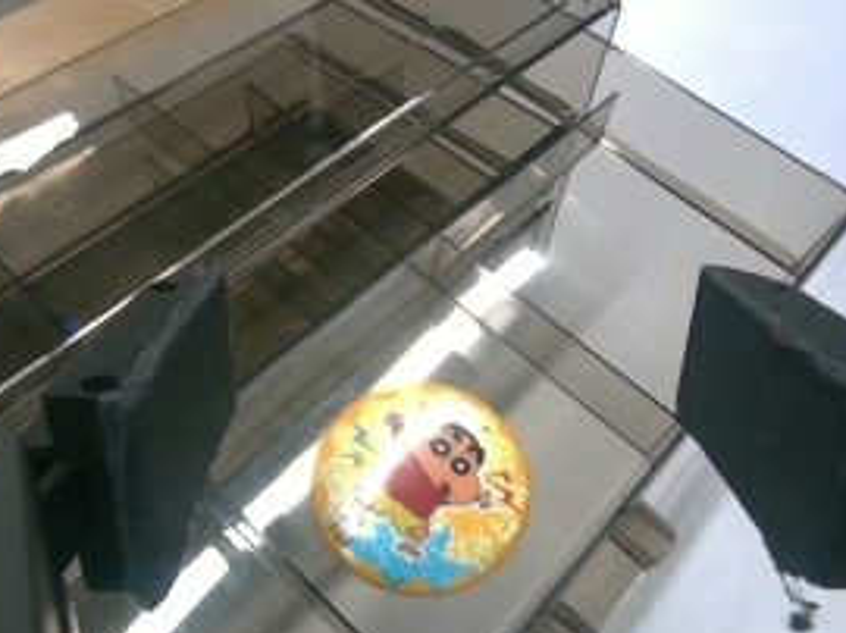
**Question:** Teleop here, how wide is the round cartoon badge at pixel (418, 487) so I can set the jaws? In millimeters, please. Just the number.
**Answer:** 42

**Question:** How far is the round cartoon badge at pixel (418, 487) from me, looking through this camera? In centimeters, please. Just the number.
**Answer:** 13.3

